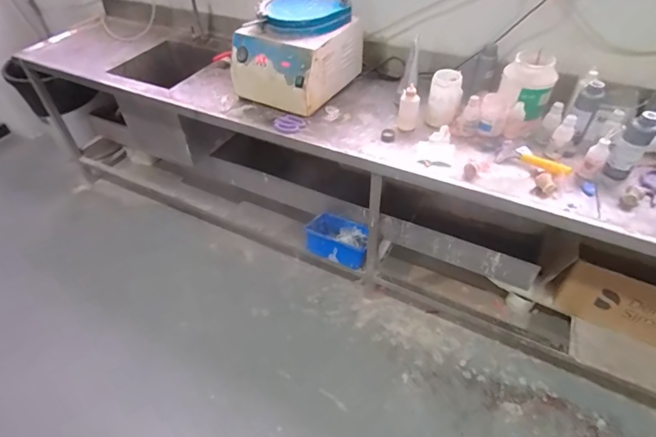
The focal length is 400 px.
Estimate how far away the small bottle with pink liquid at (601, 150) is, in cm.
109.7
